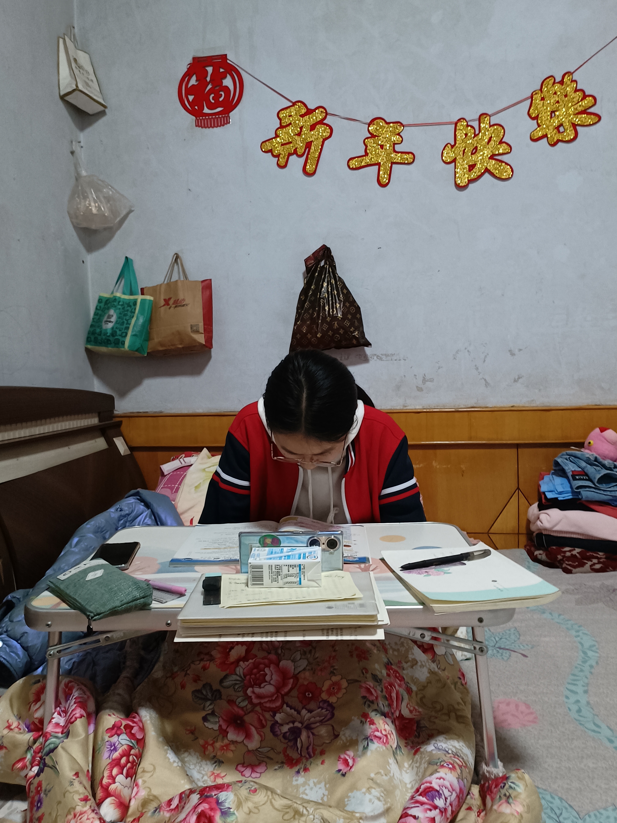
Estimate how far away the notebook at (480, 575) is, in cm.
99.0
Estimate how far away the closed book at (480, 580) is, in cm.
99.0
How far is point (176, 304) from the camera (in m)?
2.065
